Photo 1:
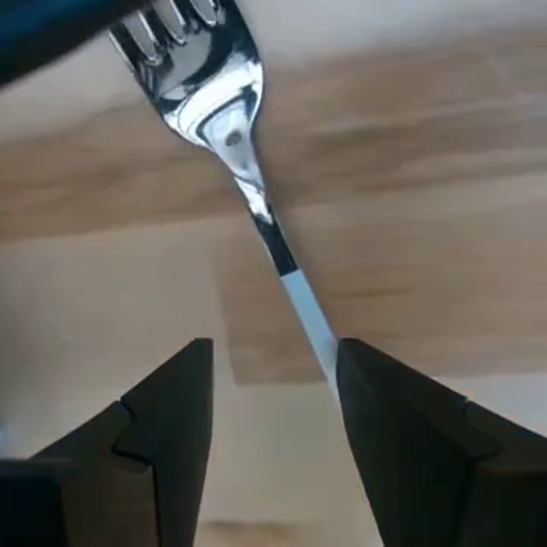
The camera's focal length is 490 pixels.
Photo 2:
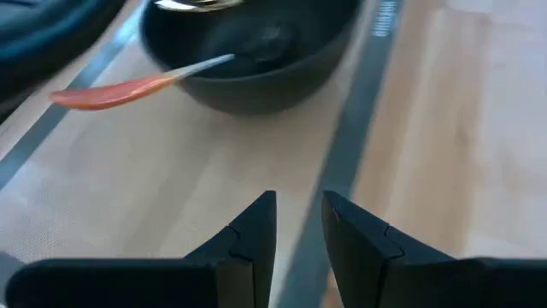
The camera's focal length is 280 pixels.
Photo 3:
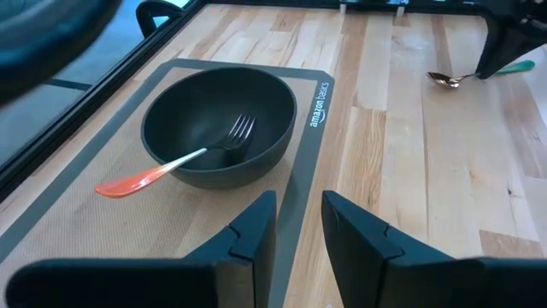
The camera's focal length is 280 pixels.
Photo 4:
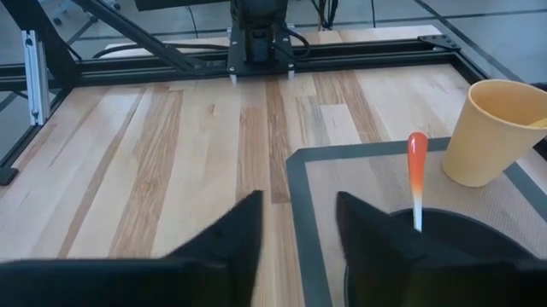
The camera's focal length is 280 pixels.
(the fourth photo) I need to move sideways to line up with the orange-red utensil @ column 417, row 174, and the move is 10.8 cm to the right.
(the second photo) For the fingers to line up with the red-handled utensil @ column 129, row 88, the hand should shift 7.8 cm to the left.
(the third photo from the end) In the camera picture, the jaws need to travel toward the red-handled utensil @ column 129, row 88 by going up.
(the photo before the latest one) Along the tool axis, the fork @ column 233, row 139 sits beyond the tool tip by 20.6 cm.
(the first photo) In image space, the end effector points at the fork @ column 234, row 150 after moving up.
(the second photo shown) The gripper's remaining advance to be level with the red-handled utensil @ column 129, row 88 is 3.3 cm.
